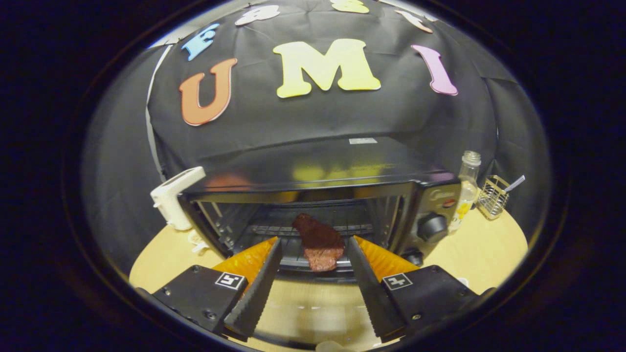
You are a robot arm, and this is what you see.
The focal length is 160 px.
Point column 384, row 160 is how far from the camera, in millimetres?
It's about 174 millimetres away.
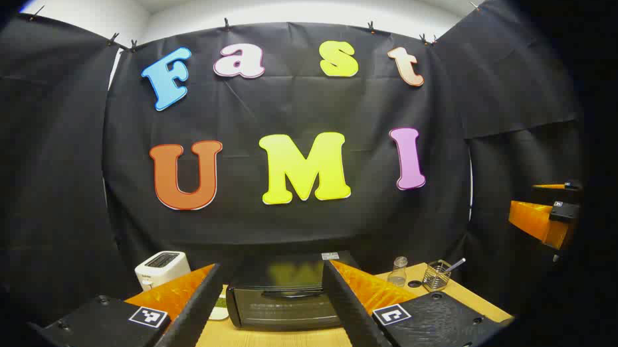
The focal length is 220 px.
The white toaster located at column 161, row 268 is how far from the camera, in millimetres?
It's about 441 millimetres away.
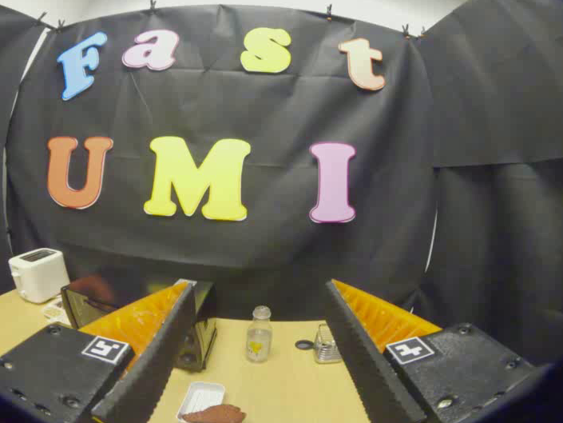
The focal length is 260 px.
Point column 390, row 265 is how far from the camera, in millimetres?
It's about 864 millimetres away.
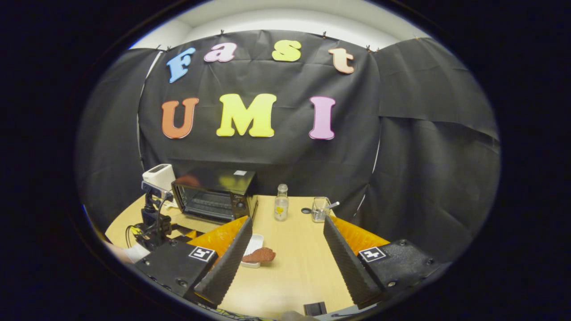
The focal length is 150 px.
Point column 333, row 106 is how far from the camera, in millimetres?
It's about 746 millimetres away.
